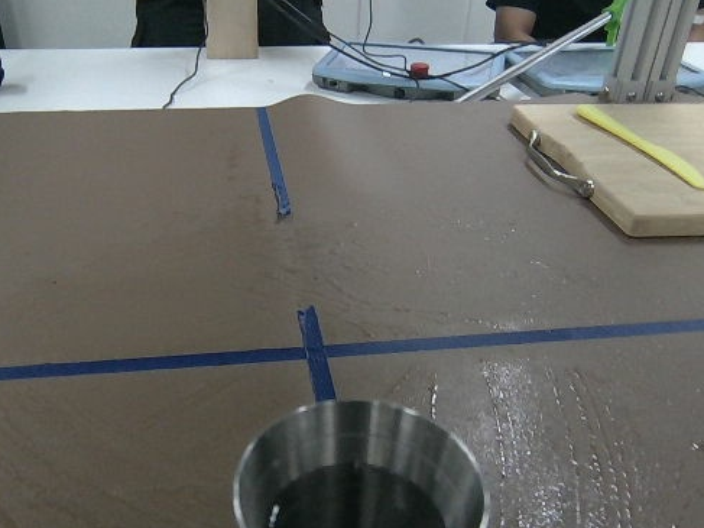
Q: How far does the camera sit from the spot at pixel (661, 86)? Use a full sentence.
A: Along the camera's viewing axis, the spot at pixel (661, 86) is 71.5 cm out.
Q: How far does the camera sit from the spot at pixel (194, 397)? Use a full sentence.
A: Along the camera's viewing axis, the spot at pixel (194, 397) is 30.8 cm out.
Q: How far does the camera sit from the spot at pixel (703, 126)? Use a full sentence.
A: Along the camera's viewing axis, the spot at pixel (703, 126) is 62.5 cm out.
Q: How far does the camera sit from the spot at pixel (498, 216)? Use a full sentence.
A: Along the camera's viewing axis, the spot at pixel (498, 216) is 48.9 cm out.
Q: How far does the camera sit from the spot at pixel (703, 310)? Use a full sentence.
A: Along the camera's viewing axis, the spot at pixel (703, 310) is 39.6 cm out.
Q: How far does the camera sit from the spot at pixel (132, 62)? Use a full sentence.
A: Along the camera's viewing axis, the spot at pixel (132, 62) is 118.0 cm out.
